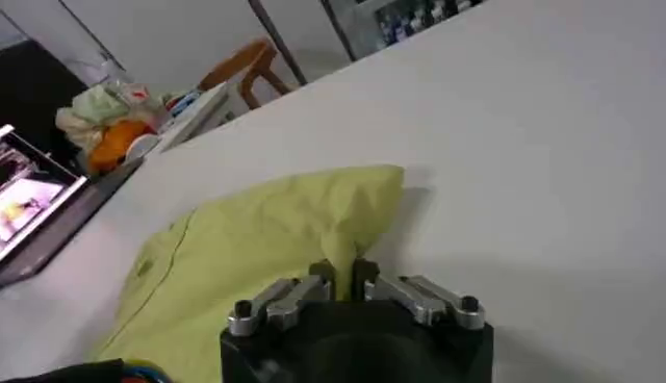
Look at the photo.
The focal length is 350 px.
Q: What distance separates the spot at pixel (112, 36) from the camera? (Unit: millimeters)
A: approx. 2233 mm
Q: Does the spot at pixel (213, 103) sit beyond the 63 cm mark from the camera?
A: yes
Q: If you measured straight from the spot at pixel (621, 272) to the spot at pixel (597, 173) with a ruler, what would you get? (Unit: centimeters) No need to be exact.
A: approx. 6 cm
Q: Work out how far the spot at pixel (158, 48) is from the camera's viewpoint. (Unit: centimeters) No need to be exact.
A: approx. 221 cm
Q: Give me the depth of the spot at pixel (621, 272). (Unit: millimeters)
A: approx. 150 mm
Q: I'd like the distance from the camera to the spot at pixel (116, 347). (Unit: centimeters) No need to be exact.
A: approx. 32 cm
